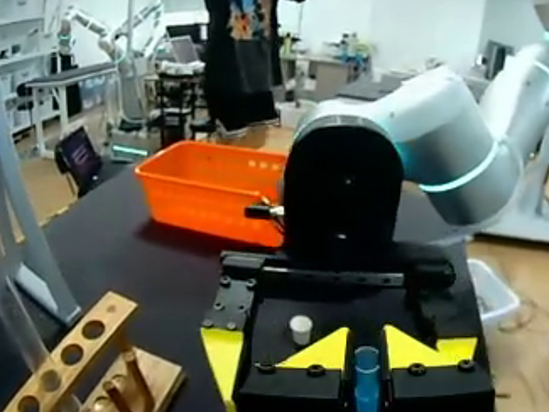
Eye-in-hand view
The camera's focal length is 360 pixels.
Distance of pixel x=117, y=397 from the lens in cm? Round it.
Approx. 23 cm
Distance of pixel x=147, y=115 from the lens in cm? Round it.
Approx. 283 cm
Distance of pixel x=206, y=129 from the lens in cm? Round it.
Approx. 259 cm
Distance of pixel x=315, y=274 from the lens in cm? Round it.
Approx. 20 cm
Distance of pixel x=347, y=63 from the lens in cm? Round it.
Approx. 356 cm
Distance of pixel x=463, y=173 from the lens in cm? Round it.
Approx. 32 cm
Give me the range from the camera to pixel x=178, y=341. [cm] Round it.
Approx. 36 cm
